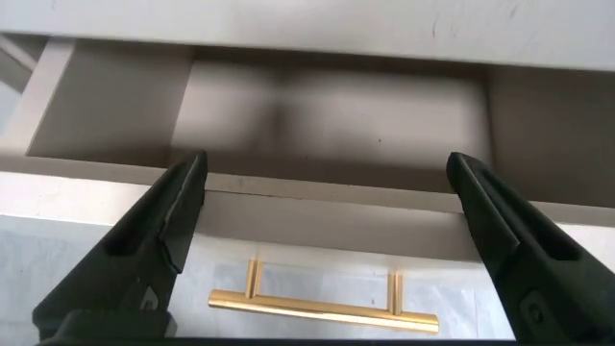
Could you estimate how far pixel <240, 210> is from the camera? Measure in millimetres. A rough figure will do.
130 millimetres
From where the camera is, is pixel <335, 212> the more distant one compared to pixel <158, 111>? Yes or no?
no
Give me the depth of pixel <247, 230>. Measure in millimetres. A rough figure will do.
128 millimetres
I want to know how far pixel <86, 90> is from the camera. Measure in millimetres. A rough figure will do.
197 millimetres
